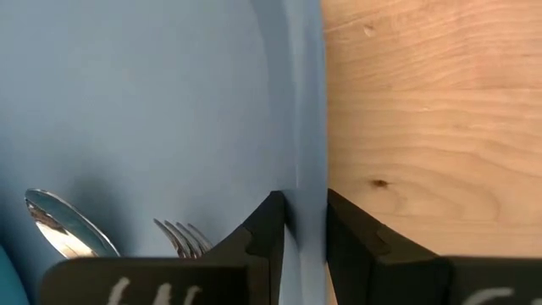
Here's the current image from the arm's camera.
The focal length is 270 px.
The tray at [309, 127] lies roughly 3.1 centimeters from the fingertips.
